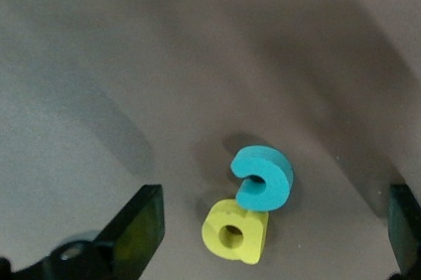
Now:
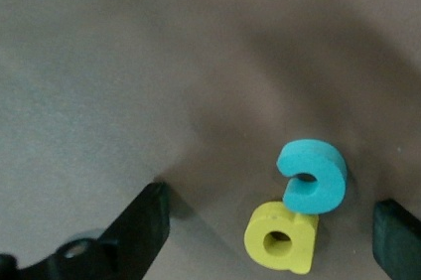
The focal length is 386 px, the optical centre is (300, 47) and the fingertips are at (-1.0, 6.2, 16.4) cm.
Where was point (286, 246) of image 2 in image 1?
[238, 239]
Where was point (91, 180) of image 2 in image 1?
[69, 173]
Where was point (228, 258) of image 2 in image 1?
[188, 249]
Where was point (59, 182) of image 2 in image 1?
[38, 174]
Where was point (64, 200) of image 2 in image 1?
[42, 190]
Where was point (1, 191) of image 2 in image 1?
out of view
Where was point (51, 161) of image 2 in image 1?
[31, 155]
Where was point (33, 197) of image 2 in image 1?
[14, 186]
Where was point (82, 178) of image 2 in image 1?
[60, 171]
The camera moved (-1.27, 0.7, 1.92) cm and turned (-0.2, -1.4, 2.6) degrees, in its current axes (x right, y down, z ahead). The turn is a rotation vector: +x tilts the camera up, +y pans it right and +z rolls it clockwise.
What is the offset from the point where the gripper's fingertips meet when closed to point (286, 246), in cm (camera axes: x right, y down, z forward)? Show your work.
Same point in image 1: (238, 239)
Lens distortion: small
Without the rotation = (238, 239) rotated by (0.2, 1.4, -2.6) degrees = (256, 239)
Disparity in x = 256 - 286 = -30 px
Pixels from centre = 256 - 300 = -44 px
Depth = (focal length × move right - pixels from centre × move ahead) / disparity = (386 × (-1.27) - (-44) × 1.92) / (-30) = (-490.22 - (-84.48)) / (-30) = -405.74 / (-30) = 13.5 cm
Right of the camera = (x - centre x) × depth / focal length = (286 - 300) × 13.5 / 386 = -0.5 cm
Down from the camera = (y - centre y) × depth / focal length = (246 - 47) × 13.5 / 386 = 7.0 cm
Offset = (right, down, depth) - fingertips = (-0.5, 7.0, 13.5) - (-1.0, 6.2, 16.4) = (0.5, 0.8, -2.9) cm
If I closed now, would that point be between the fingertips? maybe
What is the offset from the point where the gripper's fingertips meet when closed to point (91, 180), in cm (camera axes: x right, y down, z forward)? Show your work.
Same point in image 1: (69, 173)
Lens distortion: small
Without the rotation = (69, 173) rotated by (0.2, 1.4, -2.6) degrees = (88, 180)
Disparity in x = 88 - 91 = -3 px, too small to triangulate
Estimated depth ≈ 14.6 cm
Right of the camera = (x - centre x) × depth / focal length = (91 - 300) × 14.6 / 386 = -7.9 cm
Down from the camera = (y - centre y) × depth / focal length = (180 - 47) × 14.6 / 386 = 5.0 cm
Offset = (right, down, depth) - fingertips = (-7.9, 5.0, 14.6) - (-1.0, 6.2, 16.4) = (-6.9, -1.2, -1.8) cm
If I closed now, would that point be between the fingertips? no
